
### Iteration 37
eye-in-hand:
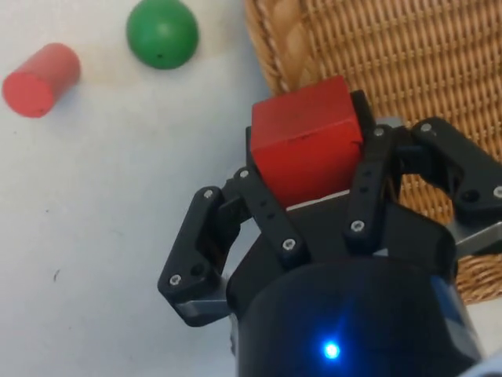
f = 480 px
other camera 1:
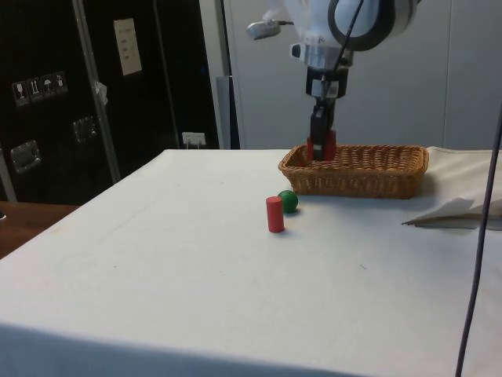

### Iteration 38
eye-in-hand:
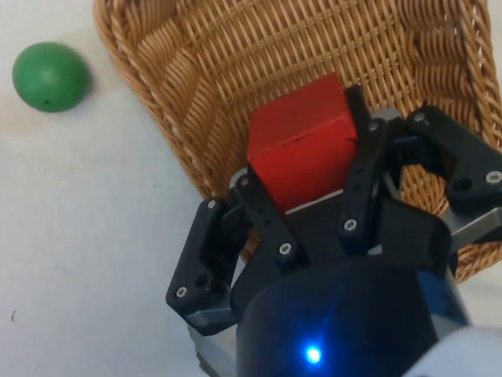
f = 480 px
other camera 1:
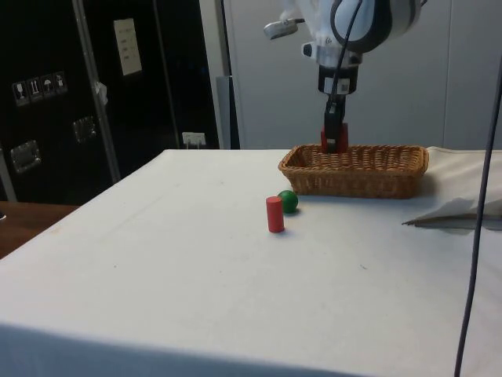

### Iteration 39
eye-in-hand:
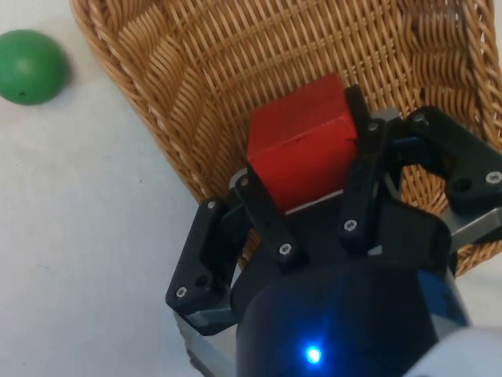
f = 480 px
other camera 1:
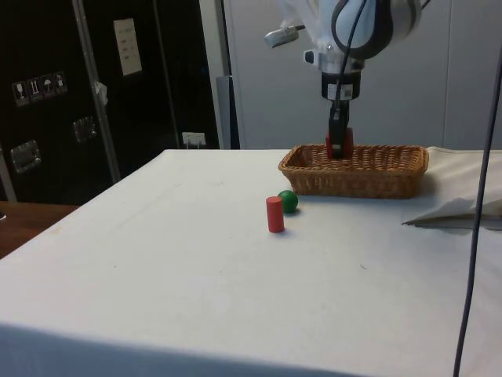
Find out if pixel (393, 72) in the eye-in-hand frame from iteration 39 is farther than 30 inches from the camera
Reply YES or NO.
NO.
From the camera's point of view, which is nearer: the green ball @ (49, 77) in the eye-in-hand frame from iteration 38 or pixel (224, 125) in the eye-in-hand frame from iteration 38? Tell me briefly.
The green ball @ (49, 77) in the eye-in-hand frame from iteration 38 is in front.
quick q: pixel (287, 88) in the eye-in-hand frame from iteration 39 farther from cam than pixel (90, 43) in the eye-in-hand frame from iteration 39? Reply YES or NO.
YES.
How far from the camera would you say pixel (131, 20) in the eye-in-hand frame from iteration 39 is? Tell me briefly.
The camera is 10.0 inches from pixel (131, 20) in the eye-in-hand frame from iteration 39.
